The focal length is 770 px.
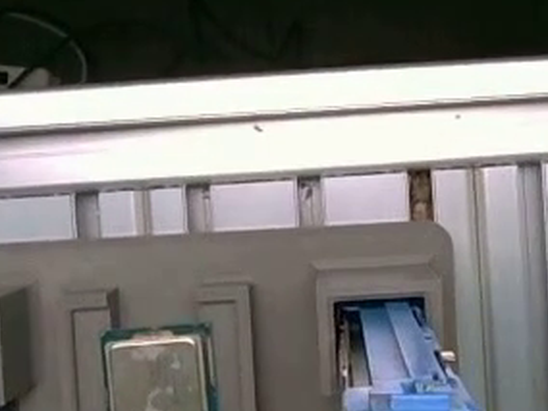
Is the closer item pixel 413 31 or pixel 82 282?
pixel 82 282

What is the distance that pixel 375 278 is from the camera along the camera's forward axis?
242mm

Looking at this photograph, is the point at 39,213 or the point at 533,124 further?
the point at 39,213

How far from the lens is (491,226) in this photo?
27.0 centimetres

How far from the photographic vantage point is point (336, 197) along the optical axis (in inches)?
10.83

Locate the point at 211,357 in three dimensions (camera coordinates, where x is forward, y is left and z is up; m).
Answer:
(0.265, 0.020, -0.051)

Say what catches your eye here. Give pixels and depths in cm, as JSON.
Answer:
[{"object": "grey parts tray", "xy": [273, 278], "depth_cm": 27.0}, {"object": "processor chip", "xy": [161, 381], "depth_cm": 26.5}, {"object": "disk", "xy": [408, 363], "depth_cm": 17.2}]

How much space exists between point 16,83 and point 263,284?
946 millimetres

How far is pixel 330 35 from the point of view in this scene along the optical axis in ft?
3.55

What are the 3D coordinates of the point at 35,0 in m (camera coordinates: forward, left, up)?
(1.130, 0.337, 0.294)

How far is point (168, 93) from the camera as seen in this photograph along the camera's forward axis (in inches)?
10.93

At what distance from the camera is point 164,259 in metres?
0.28

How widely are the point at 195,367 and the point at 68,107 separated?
102mm

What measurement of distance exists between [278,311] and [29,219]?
96 mm

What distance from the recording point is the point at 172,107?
27.8cm

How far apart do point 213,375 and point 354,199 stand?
0.254 ft

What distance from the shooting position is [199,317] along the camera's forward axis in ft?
0.88

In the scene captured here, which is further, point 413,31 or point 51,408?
point 413,31
